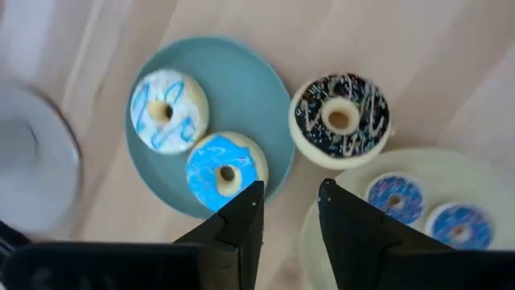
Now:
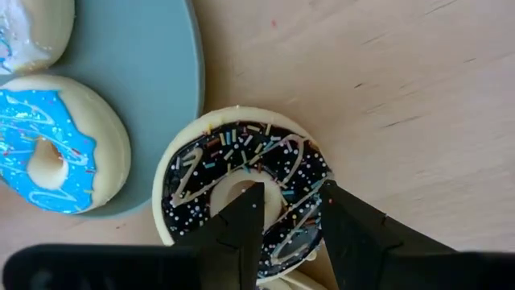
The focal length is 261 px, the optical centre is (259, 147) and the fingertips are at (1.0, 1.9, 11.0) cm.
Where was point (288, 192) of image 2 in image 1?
[355, 99]
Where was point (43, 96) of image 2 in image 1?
[215, 140]
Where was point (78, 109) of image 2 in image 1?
[234, 138]
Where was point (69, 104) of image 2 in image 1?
[229, 137]
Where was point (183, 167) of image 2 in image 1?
[302, 112]
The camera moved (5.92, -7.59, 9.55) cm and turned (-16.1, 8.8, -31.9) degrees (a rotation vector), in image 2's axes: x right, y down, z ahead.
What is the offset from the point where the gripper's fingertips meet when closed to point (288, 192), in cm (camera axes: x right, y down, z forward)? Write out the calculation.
Same point in image 1: (355, 99)
Lens distortion: small
Corrected for the turn = (355, 99) rotated by (16.1, -8.8, 31.9) degrees = (349, 76)
Shift in y = 76 - 192 = -116 px
Pixels from centre = 76 - 147 = -71 px
Depth = (focal length * move down - pixels from centre * move ahead) / shift = (261 * (-7.59) - (-71) * 9.55) / (-116) = (-1980.99 - (-678.05)) / (-116) = -1302.94 / (-116) = 11.2 cm
Right of the camera = (x - centre x) * depth / focal length = (288 - 259) * 11.2 / 261 = 1.2 cm
Down from the camera = (y - centre y) * depth / focal length = (192 - 147) * 11.2 / 261 = 1.9 cm
From the fingertips = (right, down, depth) - fingertips = (1.2, 1.9, 11.2) - (1.0, 1.9, 11.0) = (0.2, 0.0, 0.2) cm
If I closed now, would that point be between the fingertips? yes
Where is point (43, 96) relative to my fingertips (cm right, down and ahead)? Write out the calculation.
Same point in image 1: (215, 140)
Lens distortion: small
Corrected for the turn = (215, 140) rotated by (16.1, -8.8, 31.9) degrees = (203, 29)
Shift in x = 203 - 43 = 160 px
Pixels from centre = 203 - 259 = -56 px
Depth = (focal length * move right - pixels from centre * move ahead) / shift = (261 * 5.92 - (-56) * 9.55) / 160 = (1545.12 - (-534.8)) / 160 = 2079.92 / 160 = 13.0 cm
Right of the camera: about -10.9 cm
Down from the camera: about -2.6 cm
From the fingertips = (right, down, depth) - fingertips = (-10.9, -2.6, 13.0) - (1.0, 1.9, 11.0) = (-11.9, -4.5, 2.0) cm
If I closed now, would that point be between the fingertips? no
